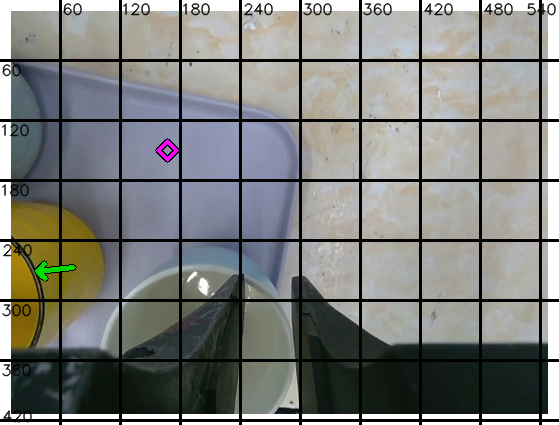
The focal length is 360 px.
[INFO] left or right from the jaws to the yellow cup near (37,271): left
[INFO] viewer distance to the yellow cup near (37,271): 159 mm
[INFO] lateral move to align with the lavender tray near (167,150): left 68 mm
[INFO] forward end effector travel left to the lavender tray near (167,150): 117 mm
